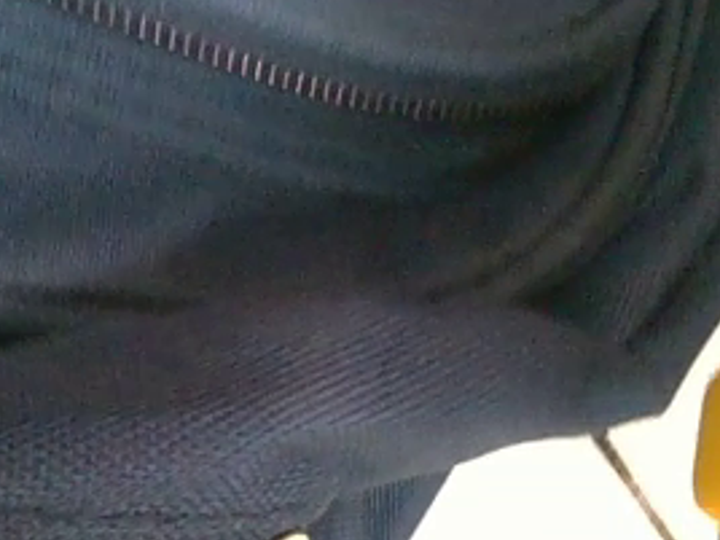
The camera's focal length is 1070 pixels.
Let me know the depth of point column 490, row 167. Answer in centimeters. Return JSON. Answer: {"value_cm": 17.4}
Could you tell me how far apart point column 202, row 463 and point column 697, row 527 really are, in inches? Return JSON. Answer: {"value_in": 5.3}
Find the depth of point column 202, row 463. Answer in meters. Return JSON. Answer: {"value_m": 0.105}
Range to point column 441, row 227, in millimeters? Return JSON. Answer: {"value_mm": 164}
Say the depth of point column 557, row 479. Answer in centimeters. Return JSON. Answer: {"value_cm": 19.3}
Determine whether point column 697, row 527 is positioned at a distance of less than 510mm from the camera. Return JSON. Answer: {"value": true}
